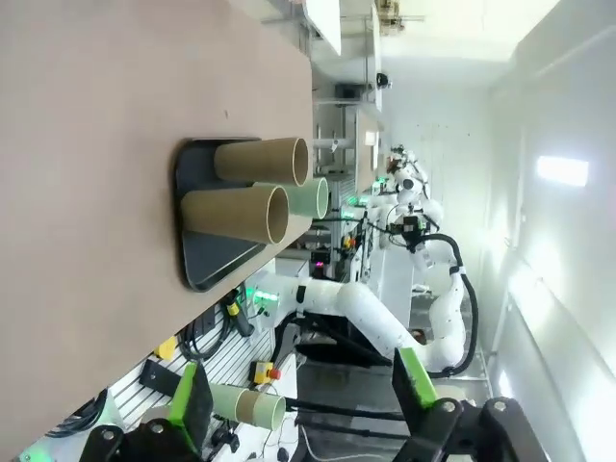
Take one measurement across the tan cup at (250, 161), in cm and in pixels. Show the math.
True size ~ 16.9 cm
Opposite edges: (215, 161), (308, 161)
Apparent size = 308 - 215 = 93 px
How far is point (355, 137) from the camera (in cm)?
231.5
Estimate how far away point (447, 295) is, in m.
1.095
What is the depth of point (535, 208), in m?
3.360
